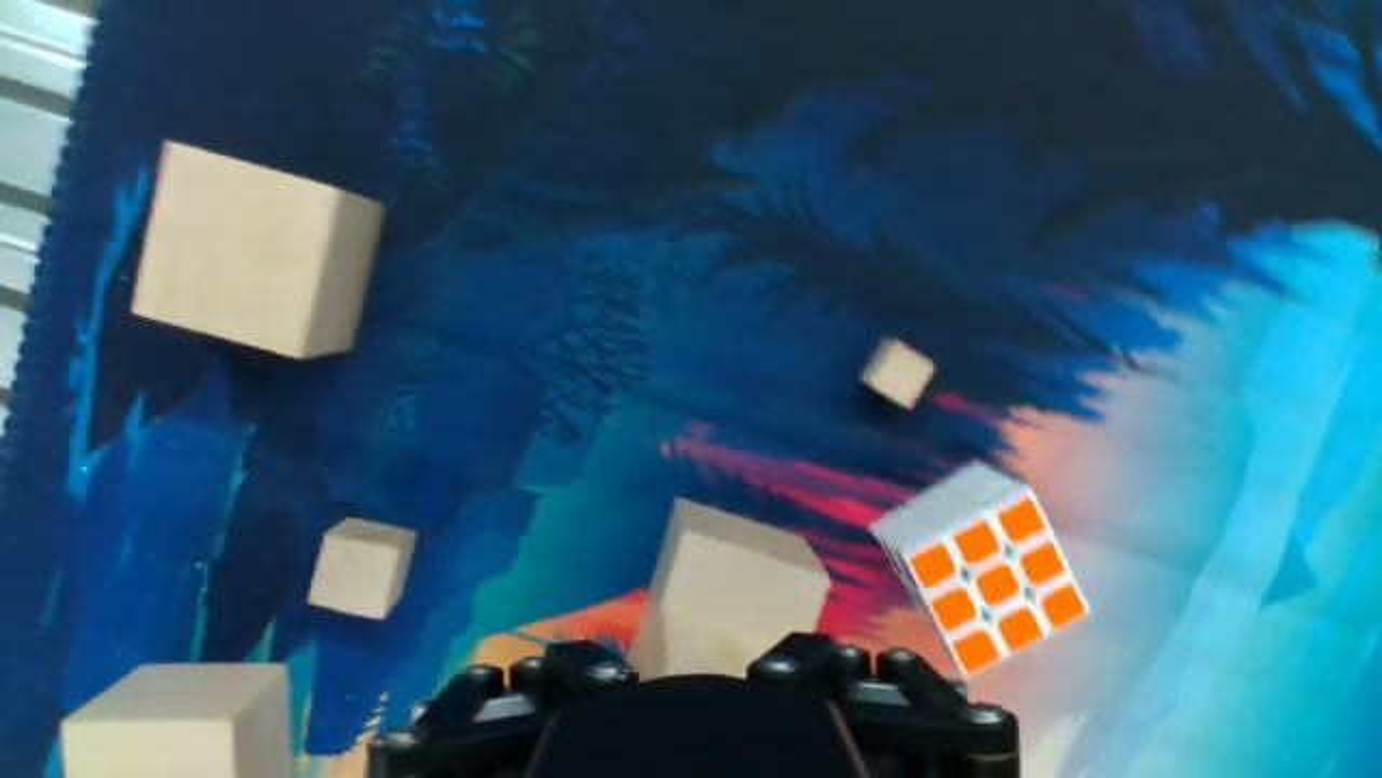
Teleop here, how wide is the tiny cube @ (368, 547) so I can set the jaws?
Around 1.3 inches.
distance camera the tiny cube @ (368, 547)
Around 15.1 inches.
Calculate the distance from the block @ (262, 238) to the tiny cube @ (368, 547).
Around 4.9 inches.
